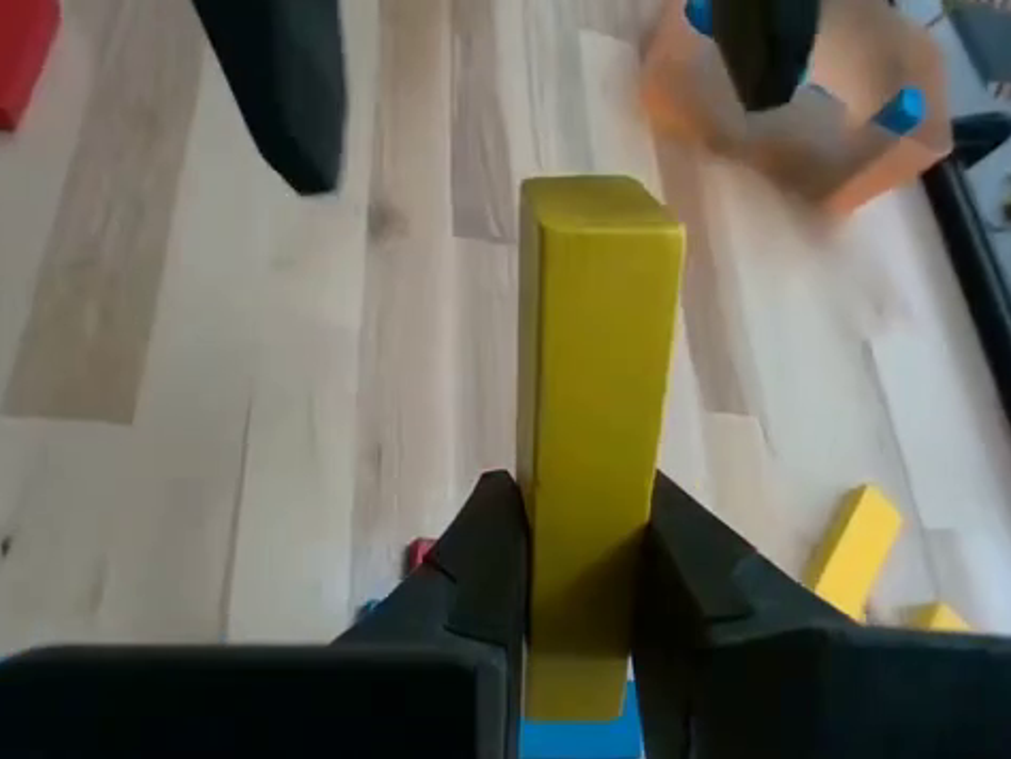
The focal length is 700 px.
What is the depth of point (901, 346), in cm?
43.1
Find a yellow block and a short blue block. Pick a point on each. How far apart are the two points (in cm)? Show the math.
Yellow block: at (860, 540), depth ≈ 33.8 cm
Short blue block: at (896, 118), depth ≈ 40.8 cm
Gap in the image plane ≈ 24.2 cm
Depth gap = 40.8 − 33.8 = 7.0 cm
Distance = √(gap in the image plane² + depth gap²) = √(24.2² + 7.0²) = 25.2 cm
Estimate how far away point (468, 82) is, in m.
0.41
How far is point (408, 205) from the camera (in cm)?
35.7
